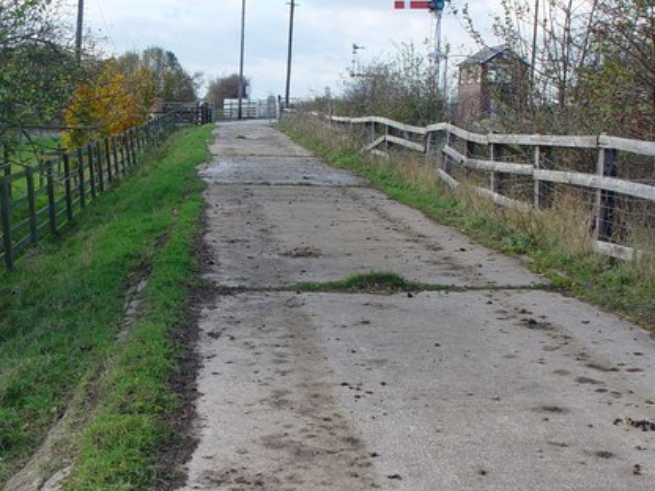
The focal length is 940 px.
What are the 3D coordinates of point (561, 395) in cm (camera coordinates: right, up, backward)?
(133, -86, -551)

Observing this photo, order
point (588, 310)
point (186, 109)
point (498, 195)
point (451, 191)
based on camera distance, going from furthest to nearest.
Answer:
1. point (186, 109)
2. point (451, 191)
3. point (498, 195)
4. point (588, 310)

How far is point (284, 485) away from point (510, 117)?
31.7 feet

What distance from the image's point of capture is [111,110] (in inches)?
1080

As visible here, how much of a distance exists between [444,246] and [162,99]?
53.6 meters

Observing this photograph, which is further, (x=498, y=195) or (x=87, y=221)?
(x=87, y=221)

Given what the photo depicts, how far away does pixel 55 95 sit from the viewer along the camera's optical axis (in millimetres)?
15269

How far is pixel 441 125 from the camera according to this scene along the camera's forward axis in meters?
16.4

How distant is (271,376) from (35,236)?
332 inches

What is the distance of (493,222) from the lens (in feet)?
38.8

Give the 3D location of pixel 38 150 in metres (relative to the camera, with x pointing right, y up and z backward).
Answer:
(-4.06, 1.33, -12.93)

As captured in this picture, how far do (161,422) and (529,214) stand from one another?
6942 mm

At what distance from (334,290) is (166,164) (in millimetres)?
15510

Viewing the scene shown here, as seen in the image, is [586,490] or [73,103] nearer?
[586,490]

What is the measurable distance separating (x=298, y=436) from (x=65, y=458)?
1.16m

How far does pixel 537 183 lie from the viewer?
1122 cm

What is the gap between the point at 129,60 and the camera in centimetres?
5927

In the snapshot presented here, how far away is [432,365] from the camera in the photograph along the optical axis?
6103 millimetres

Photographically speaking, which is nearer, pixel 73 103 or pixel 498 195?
pixel 498 195

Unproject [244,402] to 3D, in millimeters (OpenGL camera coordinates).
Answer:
(-470, -885, -5353)

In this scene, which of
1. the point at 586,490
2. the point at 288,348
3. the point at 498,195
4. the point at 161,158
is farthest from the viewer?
the point at 161,158

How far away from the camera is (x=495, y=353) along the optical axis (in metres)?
6.41

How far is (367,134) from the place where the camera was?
2353cm
